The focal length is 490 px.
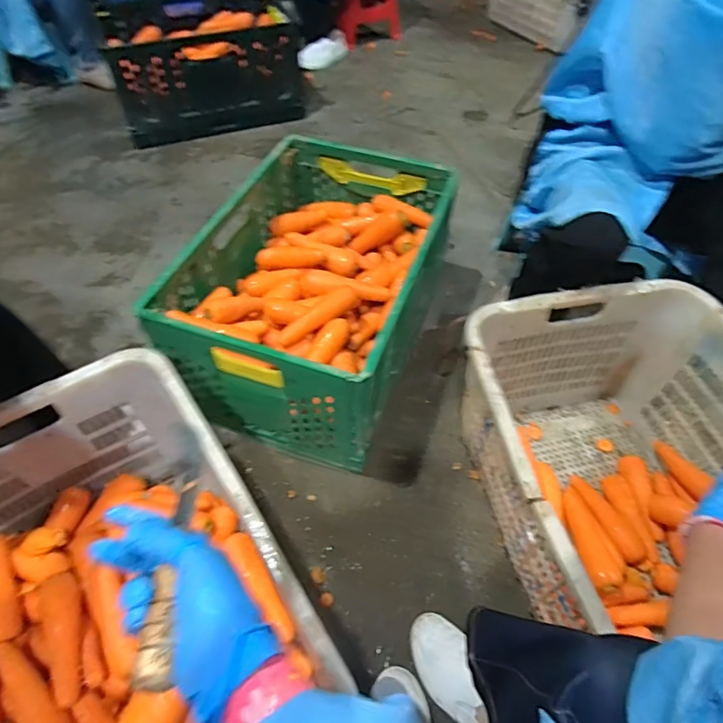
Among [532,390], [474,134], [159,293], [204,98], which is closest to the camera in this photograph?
[159,293]

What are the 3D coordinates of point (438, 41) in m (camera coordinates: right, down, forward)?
(0.345, -1.443, 2.282)

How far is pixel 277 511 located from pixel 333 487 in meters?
0.110

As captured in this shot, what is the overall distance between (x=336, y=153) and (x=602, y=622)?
101.7cm

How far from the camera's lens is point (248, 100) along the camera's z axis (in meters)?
1.748

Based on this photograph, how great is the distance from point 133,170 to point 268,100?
1.731ft

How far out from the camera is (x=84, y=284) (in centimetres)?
128.4

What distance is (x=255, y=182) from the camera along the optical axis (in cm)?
102.0

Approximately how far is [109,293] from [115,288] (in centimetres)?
1.9

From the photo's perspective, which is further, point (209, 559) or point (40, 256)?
point (40, 256)

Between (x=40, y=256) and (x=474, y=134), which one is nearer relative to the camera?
(x=40, y=256)

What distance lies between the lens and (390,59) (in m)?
2.176

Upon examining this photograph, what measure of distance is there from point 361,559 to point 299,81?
66.77 inches

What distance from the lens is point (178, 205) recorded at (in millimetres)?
1477

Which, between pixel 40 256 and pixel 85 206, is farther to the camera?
pixel 85 206

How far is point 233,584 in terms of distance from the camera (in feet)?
1.012

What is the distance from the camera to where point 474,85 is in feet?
6.563

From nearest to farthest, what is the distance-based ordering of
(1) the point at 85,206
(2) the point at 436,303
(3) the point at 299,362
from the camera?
(3) the point at 299,362 → (2) the point at 436,303 → (1) the point at 85,206

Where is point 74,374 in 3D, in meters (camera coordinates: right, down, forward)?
(-0.416, 0.019, 0.706)

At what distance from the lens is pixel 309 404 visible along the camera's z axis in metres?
0.801

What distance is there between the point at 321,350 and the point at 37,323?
2.453 ft

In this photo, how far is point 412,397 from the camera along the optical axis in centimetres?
102.7

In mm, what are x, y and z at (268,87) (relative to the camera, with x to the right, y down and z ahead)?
(-321, -940, 1724)
